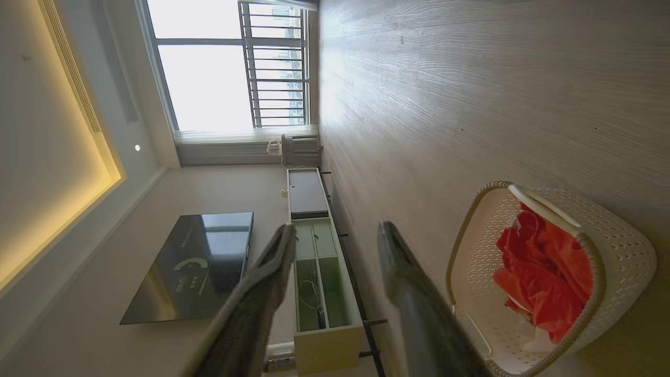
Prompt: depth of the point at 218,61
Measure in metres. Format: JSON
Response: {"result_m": 3.592}

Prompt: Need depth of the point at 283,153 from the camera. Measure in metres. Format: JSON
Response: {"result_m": 3.568}

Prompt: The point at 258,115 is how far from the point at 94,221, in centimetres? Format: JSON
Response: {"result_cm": 236.5}

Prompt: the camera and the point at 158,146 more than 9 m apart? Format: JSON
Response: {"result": false}

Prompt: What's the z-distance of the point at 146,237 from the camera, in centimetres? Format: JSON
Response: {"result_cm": 253.2}

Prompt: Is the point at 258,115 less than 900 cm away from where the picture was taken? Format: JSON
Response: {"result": true}

